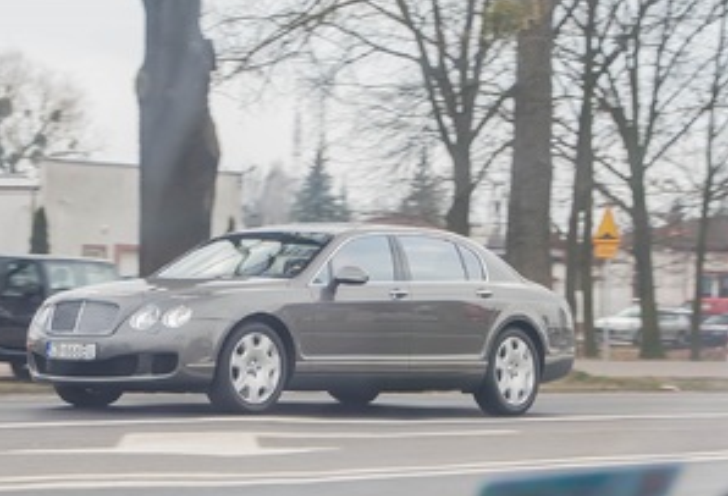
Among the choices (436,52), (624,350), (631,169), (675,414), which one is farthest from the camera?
(624,350)

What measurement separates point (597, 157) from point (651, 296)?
1067 mm

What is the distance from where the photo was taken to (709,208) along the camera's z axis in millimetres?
6601

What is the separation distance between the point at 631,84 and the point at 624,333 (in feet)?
21.7

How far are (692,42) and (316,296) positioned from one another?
19.6ft

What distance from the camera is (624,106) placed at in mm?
9316

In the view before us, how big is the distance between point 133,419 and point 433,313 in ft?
7.27

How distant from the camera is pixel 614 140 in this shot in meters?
9.53

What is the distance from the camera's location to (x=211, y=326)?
11900 millimetres

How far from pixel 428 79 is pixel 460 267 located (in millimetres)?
3952

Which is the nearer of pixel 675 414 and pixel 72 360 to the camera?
pixel 675 414

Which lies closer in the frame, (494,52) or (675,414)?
(675,414)

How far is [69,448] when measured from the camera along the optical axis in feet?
30.5

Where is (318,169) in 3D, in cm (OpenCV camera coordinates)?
(-16, -27, 595)

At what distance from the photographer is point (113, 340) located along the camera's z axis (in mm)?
12334

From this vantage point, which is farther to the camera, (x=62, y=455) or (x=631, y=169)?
(x=631, y=169)

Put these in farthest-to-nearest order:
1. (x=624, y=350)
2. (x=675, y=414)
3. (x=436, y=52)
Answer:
(x=624, y=350) > (x=436, y=52) > (x=675, y=414)

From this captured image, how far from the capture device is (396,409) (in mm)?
11474

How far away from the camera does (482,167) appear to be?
7.88 metres

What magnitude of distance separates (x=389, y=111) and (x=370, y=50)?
139 centimetres

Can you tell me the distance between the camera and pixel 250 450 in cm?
880

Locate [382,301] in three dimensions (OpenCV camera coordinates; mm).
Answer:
(128, 377, 12041)

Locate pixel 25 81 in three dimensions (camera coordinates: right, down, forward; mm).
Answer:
(-1002, -492, 5072)
